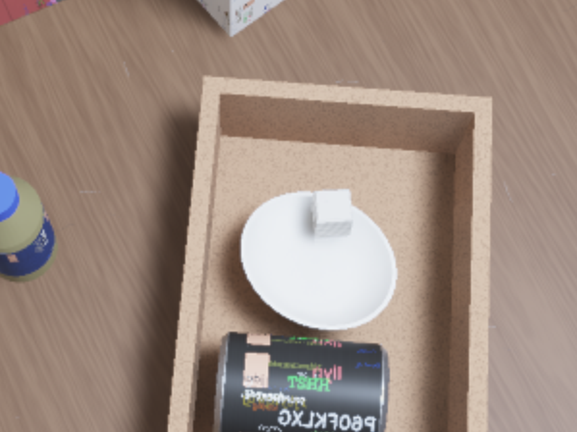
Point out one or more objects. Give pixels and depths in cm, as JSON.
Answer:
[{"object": "can", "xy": [302, 394], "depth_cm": 73.3}, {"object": "block", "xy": [332, 213], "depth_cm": 81.1}, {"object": "bowl", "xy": [317, 265], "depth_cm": 83.0}, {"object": "bottle", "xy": [10, 226], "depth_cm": 74.9}]

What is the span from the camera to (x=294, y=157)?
869 mm

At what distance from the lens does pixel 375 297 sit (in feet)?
2.67

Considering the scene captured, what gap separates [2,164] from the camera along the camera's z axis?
2.820ft

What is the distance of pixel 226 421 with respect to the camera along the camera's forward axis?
736mm

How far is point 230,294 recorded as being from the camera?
2.722ft

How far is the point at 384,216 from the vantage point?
856mm
